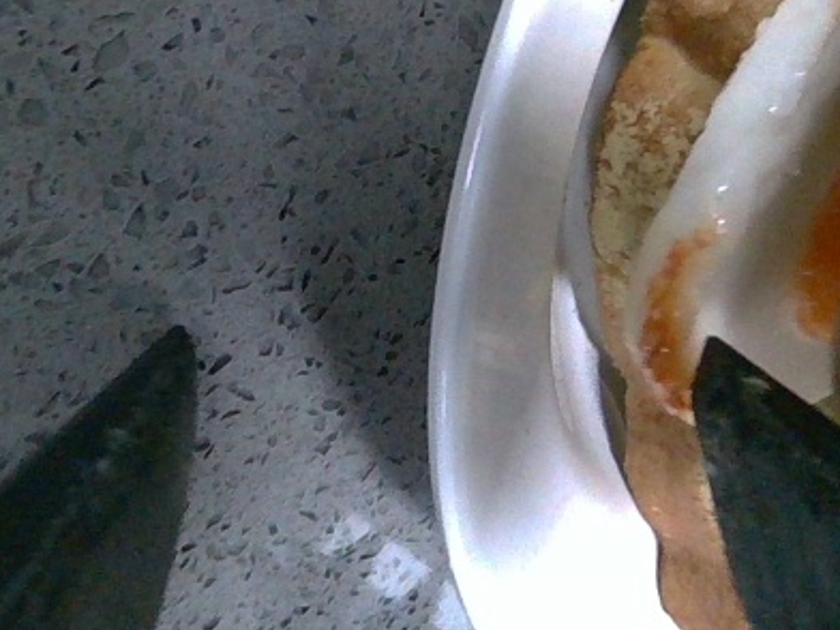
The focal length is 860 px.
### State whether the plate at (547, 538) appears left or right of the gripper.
right

